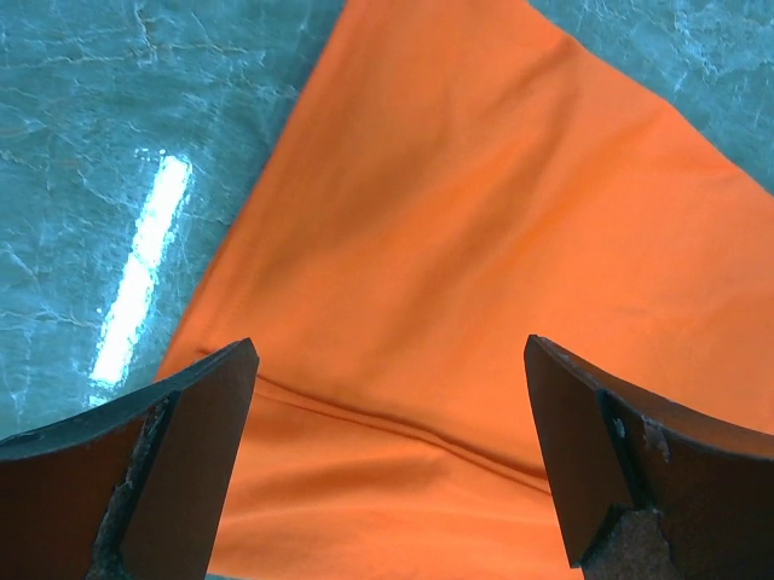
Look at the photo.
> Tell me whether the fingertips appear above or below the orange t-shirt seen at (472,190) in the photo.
Below
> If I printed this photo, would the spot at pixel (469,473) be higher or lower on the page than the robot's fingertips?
Lower
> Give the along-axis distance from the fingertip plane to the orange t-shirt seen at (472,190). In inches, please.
4.3
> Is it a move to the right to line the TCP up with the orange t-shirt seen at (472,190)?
Yes
